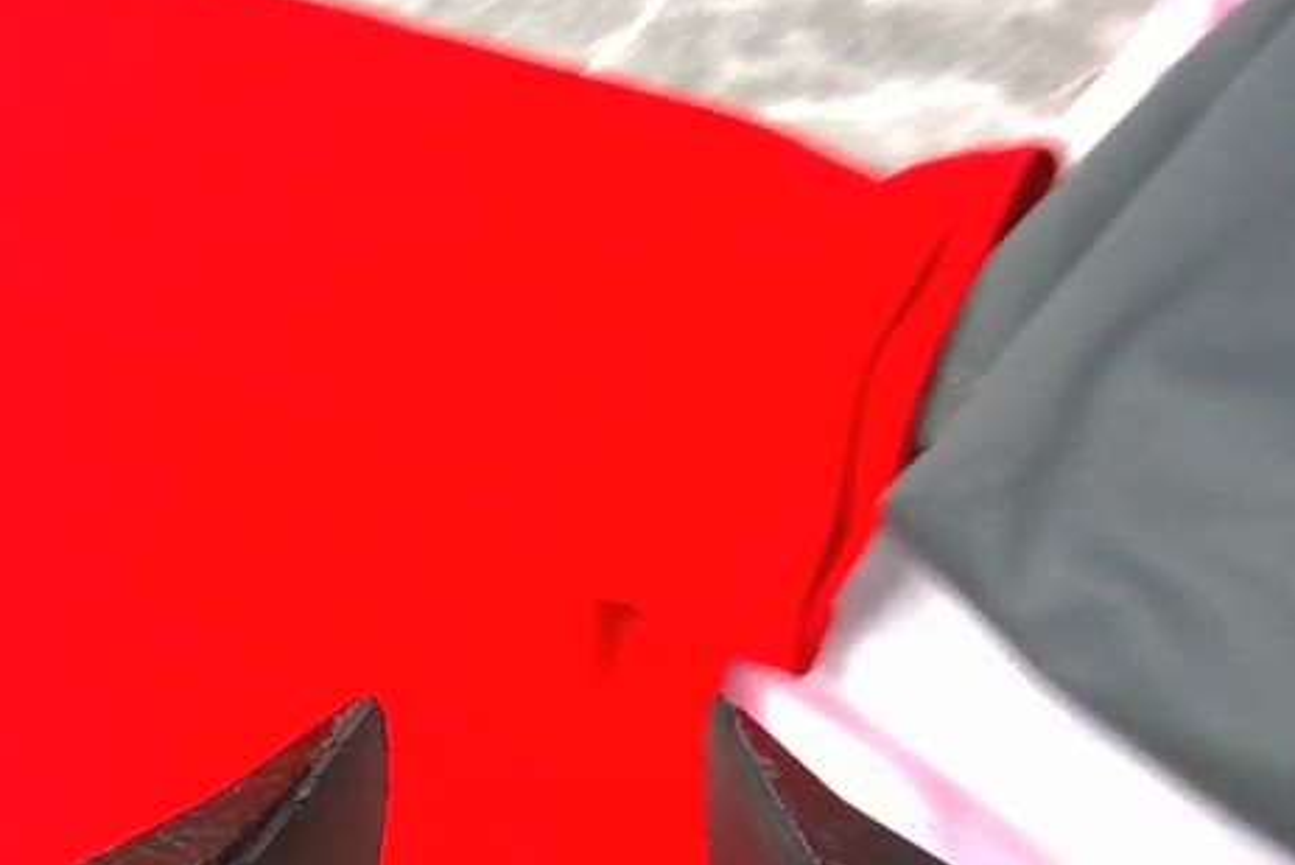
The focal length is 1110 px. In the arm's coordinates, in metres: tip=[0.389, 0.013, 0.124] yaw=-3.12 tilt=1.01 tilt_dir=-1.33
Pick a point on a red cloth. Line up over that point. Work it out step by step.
Red cloth: pixel (230, 362)
Going straight down, the gripper lands at: (709, 718)
Gap right in the picture: about -0.131 m
Gap up in the picture: about 0.095 m
Picture right, in the arm's axes = (cos(yaw), sin(yaw)) = (cos(-3.12), sin(-3.12)) = (-1.000, -0.022)
Picture up, in the arm's axes = (-sin(yaw), cos(yaw)) = (0.022, -1.000)
Move = gap right * picture right + gap up * picture up = -0.131 * (-1.000, -0.022) + 0.095 * (0.022, -1.000) = (0.133, -0.092) m
New position = tip + move = (0.389, 0.013) + (0.133, -0.092) = (0.522, -0.079) m
Distance to move = sqrt(0.133^2 + (-0.092)^2) = 0.162 m
Lined up before the move (within 0.02 m)? 0.162 >= 0.02, so no
